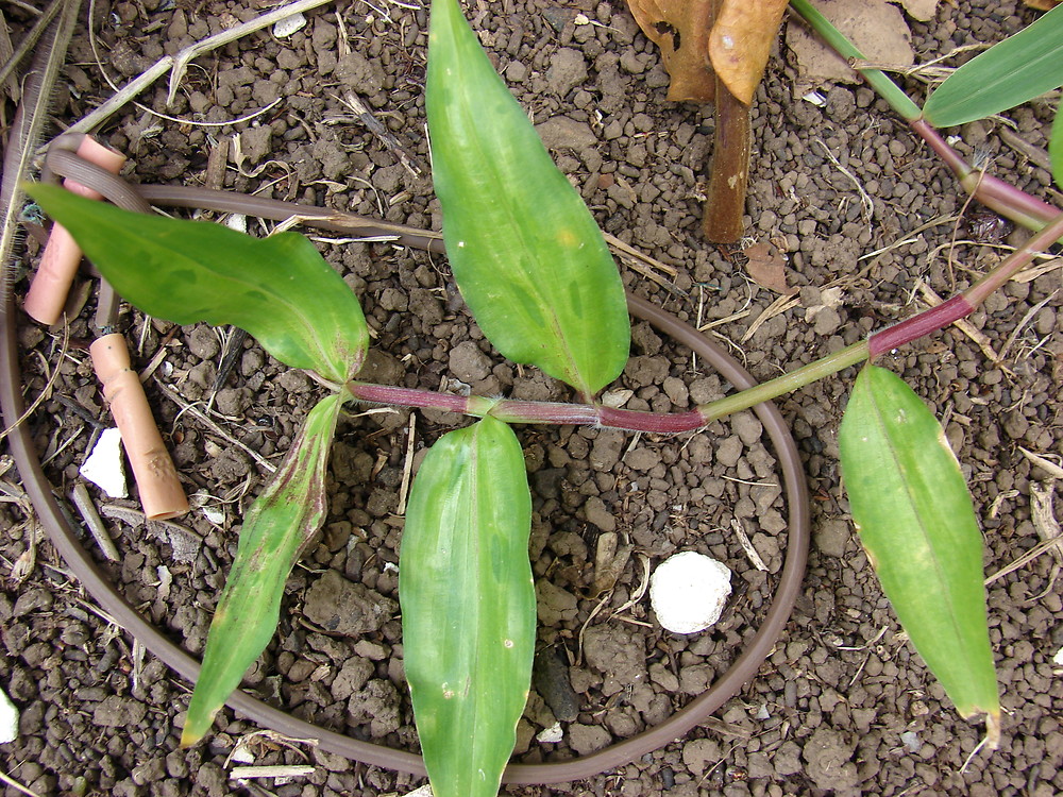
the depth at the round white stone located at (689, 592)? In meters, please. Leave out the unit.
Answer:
0.170
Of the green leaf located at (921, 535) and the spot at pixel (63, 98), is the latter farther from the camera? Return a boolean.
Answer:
true
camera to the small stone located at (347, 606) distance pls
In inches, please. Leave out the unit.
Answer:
6.6
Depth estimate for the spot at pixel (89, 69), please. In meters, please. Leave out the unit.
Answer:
0.175
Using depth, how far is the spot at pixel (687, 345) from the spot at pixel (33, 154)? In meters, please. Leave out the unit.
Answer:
0.118
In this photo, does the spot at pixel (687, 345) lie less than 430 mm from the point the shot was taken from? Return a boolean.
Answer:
true
